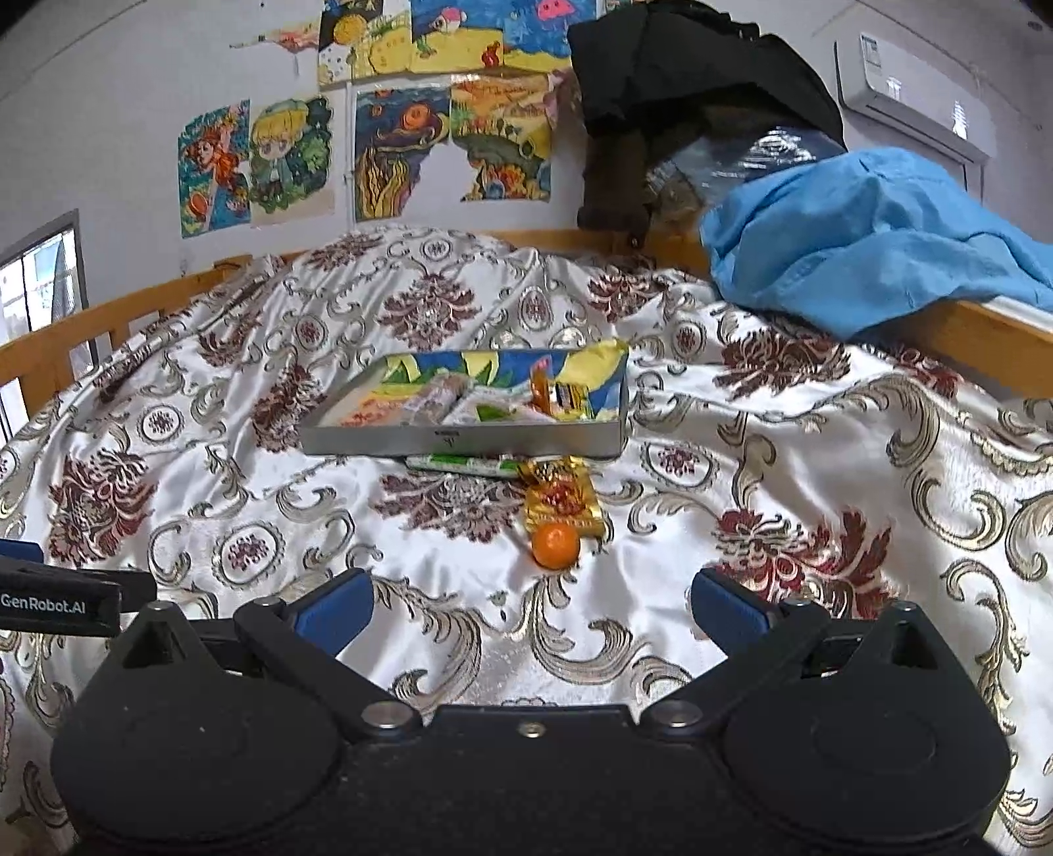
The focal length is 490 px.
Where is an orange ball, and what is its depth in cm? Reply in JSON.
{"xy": [557, 542], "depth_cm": 34.0}
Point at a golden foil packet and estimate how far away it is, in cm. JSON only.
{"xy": [561, 494], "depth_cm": 40.3}
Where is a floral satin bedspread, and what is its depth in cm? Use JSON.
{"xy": [784, 455], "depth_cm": 35.8}
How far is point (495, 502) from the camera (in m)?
0.42
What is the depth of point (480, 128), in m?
1.09
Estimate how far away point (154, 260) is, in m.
1.10
